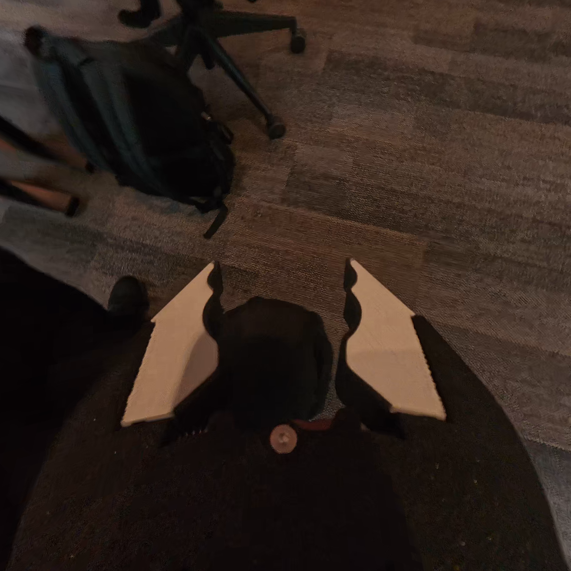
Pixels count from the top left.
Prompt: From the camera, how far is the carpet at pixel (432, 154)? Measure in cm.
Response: 82.6 cm

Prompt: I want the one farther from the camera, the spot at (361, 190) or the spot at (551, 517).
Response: the spot at (361, 190)

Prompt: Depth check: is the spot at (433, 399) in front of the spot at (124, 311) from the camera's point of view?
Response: yes

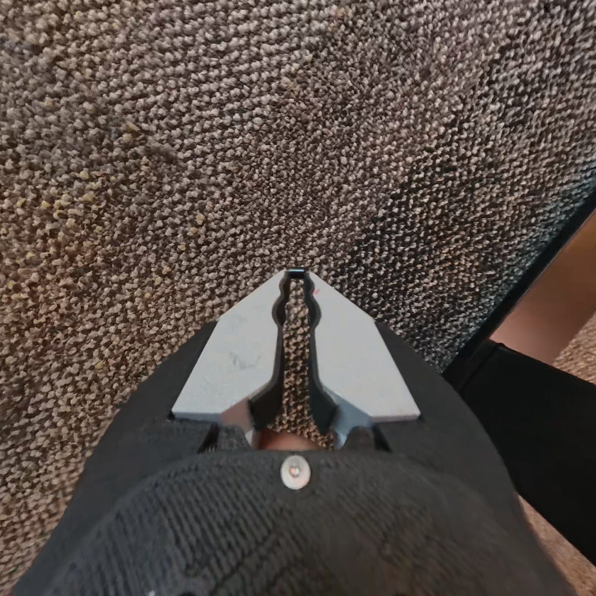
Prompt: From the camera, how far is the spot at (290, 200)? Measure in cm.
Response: 17.4 cm

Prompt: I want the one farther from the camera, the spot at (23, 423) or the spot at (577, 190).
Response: the spot at (577, 190)

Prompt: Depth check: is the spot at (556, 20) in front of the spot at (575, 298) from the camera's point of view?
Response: yes

